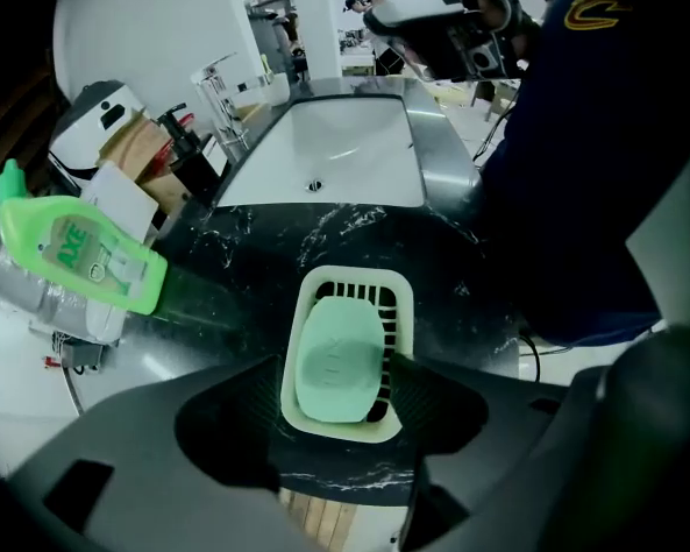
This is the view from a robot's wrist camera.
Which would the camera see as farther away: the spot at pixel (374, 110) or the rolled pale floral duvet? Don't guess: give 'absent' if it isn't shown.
absent
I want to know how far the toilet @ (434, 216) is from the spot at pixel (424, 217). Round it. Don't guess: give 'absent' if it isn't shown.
absent
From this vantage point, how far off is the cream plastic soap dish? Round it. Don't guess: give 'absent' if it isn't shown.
14 centimeters
